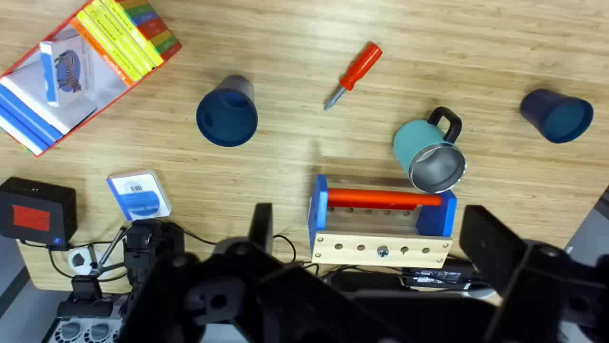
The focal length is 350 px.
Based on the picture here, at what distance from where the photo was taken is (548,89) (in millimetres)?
628

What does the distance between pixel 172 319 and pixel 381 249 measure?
0.60 meters

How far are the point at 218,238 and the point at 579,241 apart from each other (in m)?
1.23

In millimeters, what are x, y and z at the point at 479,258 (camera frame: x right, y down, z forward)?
(72, 35, 145)

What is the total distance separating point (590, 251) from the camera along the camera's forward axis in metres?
1.18

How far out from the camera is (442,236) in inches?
25.89

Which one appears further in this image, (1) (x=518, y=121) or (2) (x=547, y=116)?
(1) (x=518, y=121)

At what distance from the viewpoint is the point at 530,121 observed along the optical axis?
0.62m

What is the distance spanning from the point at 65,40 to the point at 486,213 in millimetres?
566

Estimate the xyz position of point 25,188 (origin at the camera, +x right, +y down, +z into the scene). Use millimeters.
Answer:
(-529, 29, 665)

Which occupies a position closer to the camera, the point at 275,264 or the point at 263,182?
the point at 275,264

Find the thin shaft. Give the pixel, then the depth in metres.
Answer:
(335,98), 0.603 metres

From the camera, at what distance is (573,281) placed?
0.11 meters

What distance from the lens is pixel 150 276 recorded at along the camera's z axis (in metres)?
0.10

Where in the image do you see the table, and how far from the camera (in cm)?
(285, 157), 68.2 cm

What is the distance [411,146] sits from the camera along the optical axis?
599 mm

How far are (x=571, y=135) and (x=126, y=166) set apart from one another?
798 millimetres

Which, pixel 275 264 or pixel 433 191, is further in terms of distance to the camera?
pixel 433 191

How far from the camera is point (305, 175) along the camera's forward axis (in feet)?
2.31
